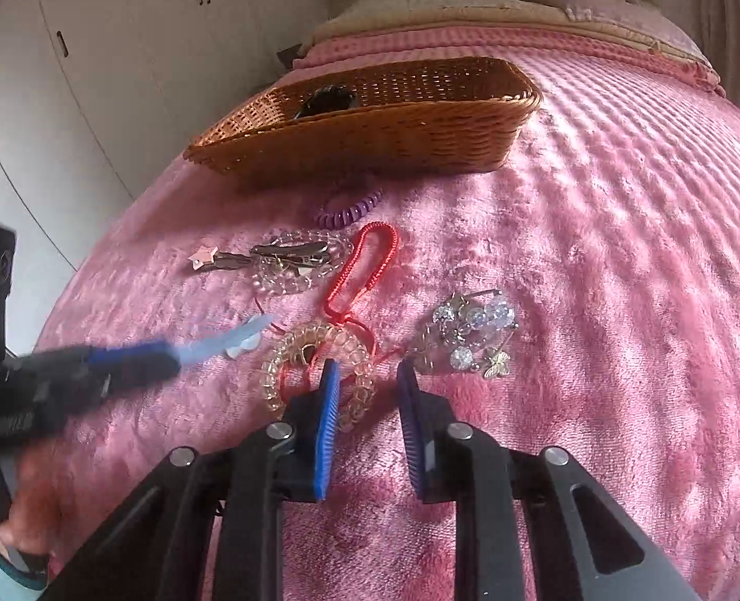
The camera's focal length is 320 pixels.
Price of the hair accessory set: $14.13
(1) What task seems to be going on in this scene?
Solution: Sorting or tidying small accessories
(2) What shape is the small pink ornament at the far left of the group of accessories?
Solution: A star
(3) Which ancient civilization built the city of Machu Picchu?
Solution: Machu Picchu was built by the Inca civilization.
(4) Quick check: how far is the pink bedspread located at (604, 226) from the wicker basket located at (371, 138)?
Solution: About 15.7 centimeters
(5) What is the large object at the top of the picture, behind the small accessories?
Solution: It is a brown wicker basket.
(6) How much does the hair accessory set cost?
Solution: The hair accessory set costs $14.13.
